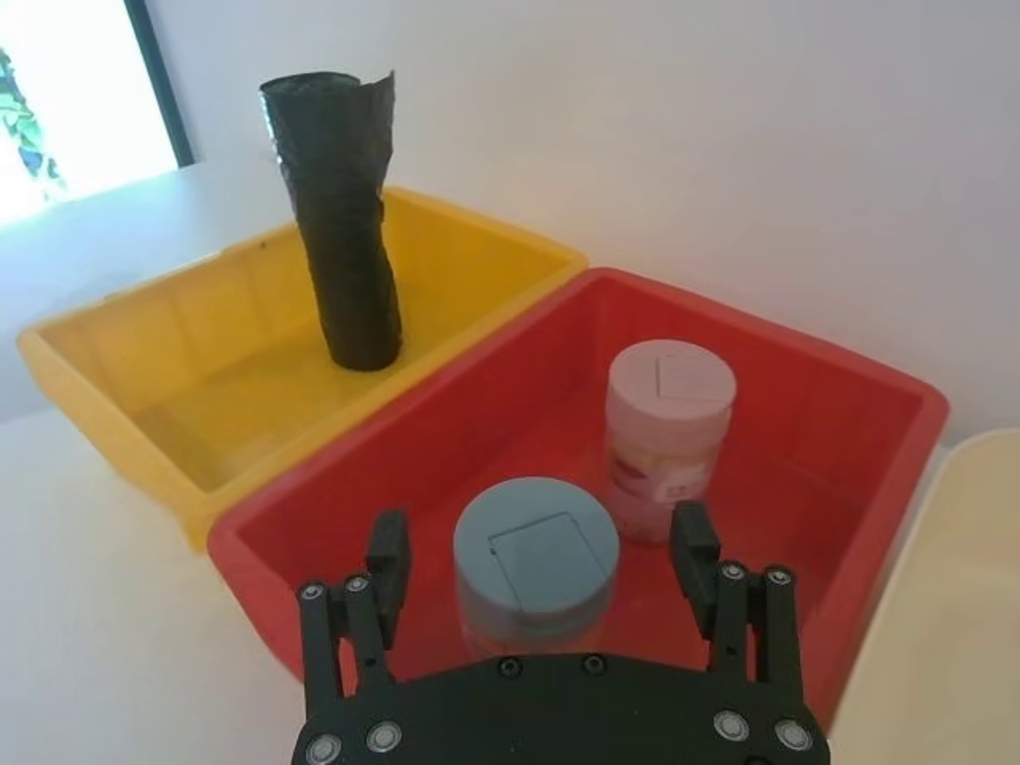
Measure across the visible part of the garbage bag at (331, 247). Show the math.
Real size ≈ 16.0 cm
Opposite edges: (327, 72), (334, 360)
Size in the image = √((334 - 327)² + (360 - 72)²) = 288 px
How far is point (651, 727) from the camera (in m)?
0.098
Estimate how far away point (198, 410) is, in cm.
35.8
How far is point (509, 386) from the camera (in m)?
0.309
